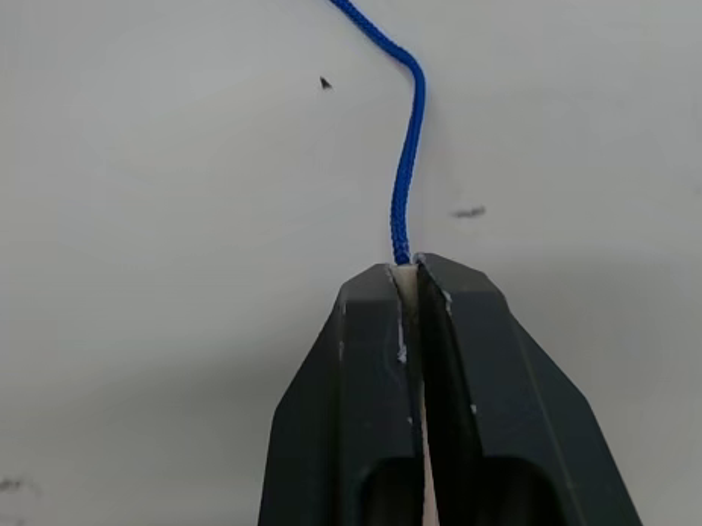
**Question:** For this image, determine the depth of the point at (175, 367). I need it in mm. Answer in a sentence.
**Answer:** Looking through the camera, the point at (175, 367) is about 105 millimetres away.

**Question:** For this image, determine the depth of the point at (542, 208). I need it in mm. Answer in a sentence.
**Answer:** Looking through the camera, the point at (542, 208) is about 110 millimetres away.

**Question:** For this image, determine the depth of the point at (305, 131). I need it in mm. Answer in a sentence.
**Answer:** Looking through the camera, the point at (305, 131) is about 115 millimetres away.

